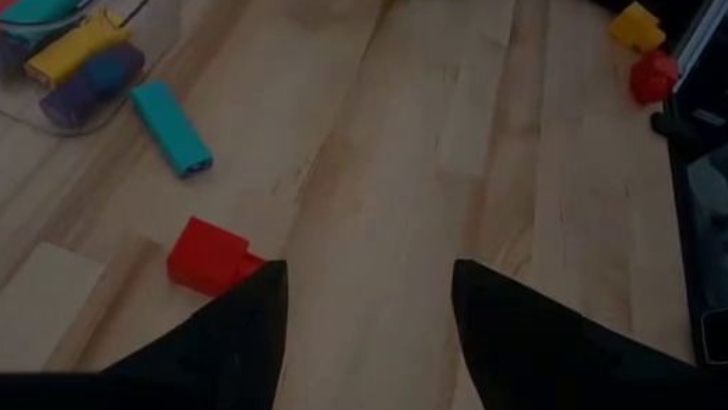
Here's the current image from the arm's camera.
Say the depth of the spot at 664,34.
=> around 556 mm
Tell me by how much the spot at 289,41 is farther from the camera than the spot at 341,402.
=> around 127 mm
Compute the depth of the spot at 450,231 in camera coordinates.
=> around 357 mm
Tell me the depth offset from the spot at 267,273 to the small red block at 208,253.
=> around 159 mm
